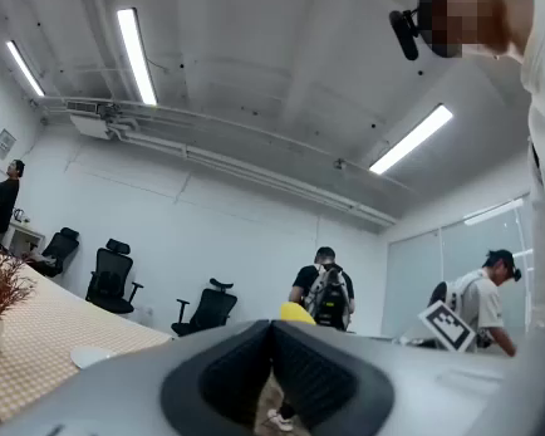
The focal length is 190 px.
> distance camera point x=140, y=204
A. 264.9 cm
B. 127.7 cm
A
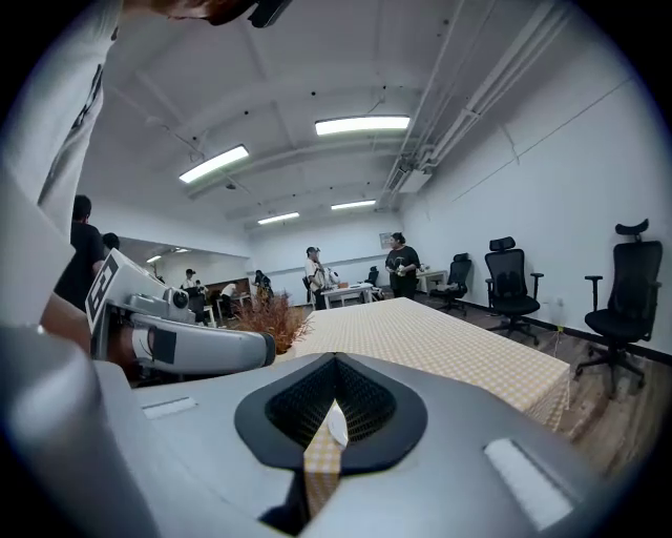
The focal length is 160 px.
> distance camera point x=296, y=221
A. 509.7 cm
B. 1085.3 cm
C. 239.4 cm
A
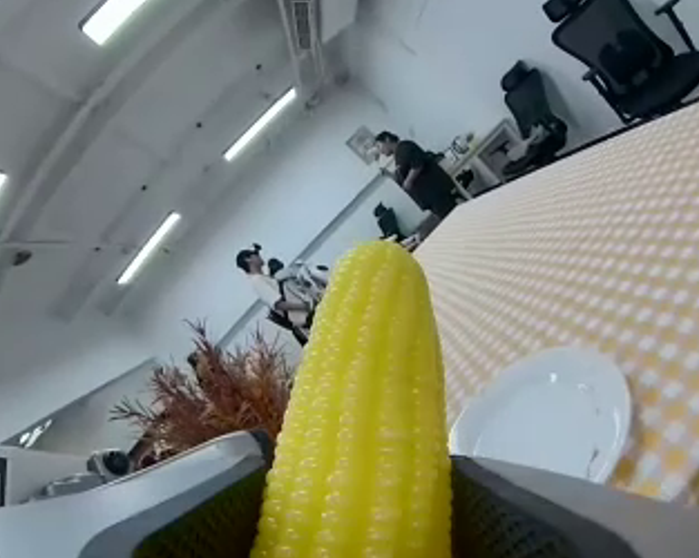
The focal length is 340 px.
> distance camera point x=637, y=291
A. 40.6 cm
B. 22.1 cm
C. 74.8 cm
B
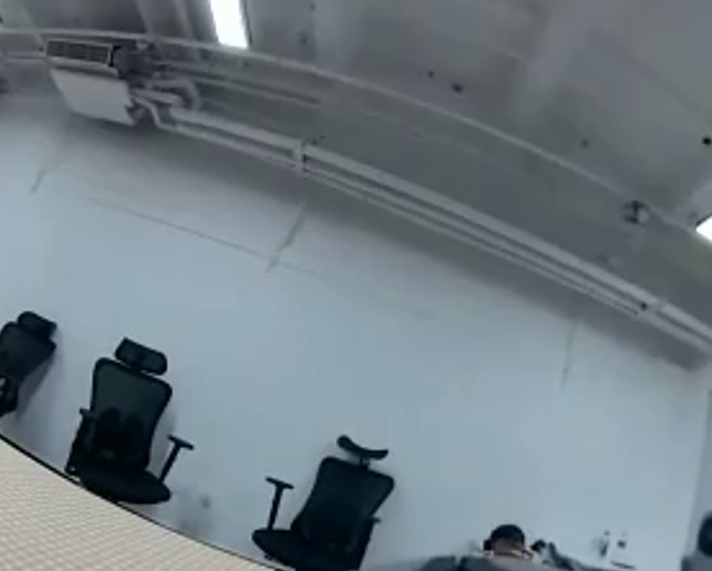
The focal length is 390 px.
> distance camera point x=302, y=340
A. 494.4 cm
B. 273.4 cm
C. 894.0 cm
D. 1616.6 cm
B
